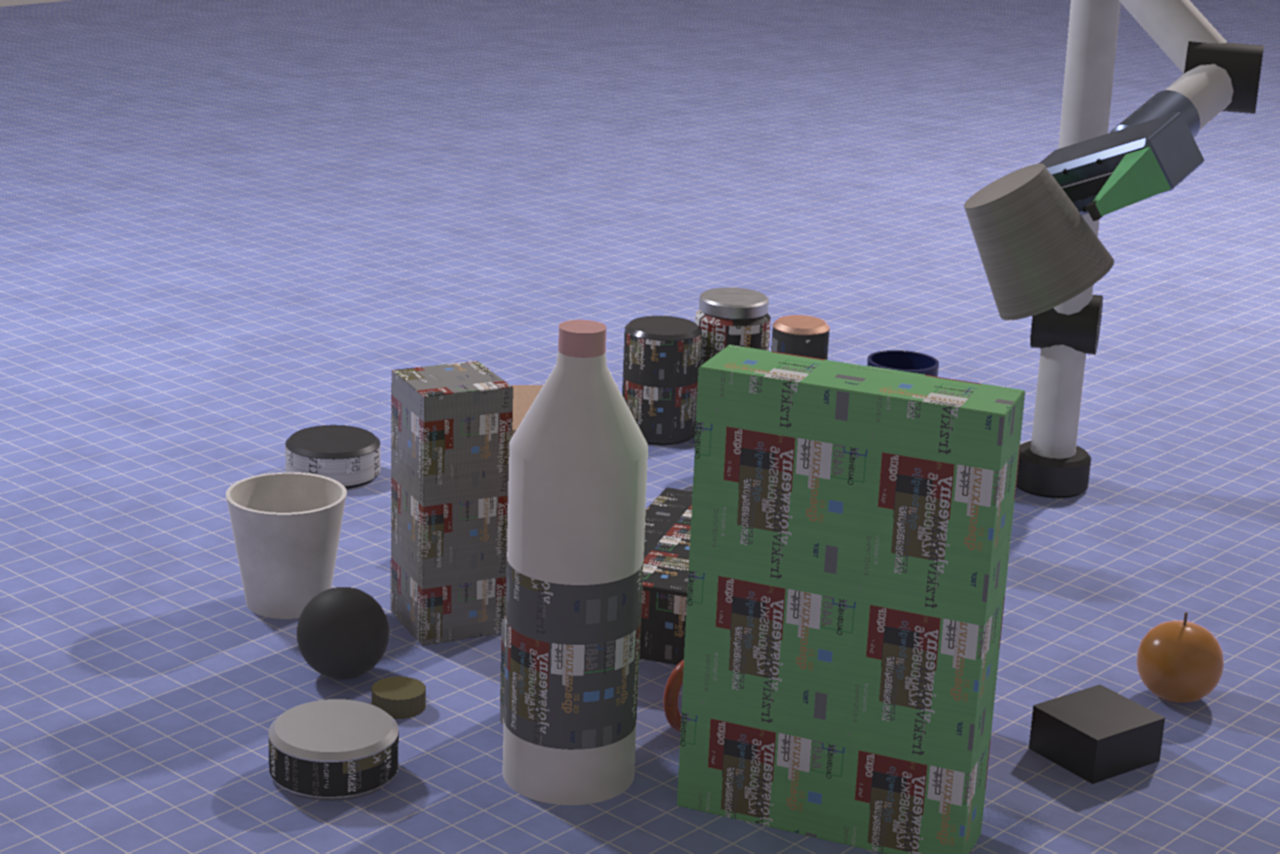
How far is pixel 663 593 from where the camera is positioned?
5.358ft

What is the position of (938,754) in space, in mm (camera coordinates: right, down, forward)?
(183, 201, 1360)

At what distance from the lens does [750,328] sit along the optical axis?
6.972 feet

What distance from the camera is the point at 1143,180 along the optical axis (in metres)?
1.589

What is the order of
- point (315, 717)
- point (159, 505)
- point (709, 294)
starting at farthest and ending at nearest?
point (709, 294), point (159, 505), point (315, 717)

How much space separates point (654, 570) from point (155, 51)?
271.0 centimetres

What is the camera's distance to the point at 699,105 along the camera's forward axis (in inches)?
149.23

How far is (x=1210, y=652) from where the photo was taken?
1596 mm

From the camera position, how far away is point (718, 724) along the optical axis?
1.414m

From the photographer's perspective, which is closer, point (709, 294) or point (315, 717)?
point (315, 717)

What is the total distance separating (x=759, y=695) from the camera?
139.6 centimetres

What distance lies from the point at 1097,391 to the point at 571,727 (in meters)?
1.077

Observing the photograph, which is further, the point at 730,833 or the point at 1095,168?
the point at 1095,168

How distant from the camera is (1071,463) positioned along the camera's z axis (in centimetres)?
201.0

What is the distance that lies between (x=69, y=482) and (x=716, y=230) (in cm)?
119.6

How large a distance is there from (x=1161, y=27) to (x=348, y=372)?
92.7cm

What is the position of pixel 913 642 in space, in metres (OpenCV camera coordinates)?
(0.166, 0.131, 1.345)
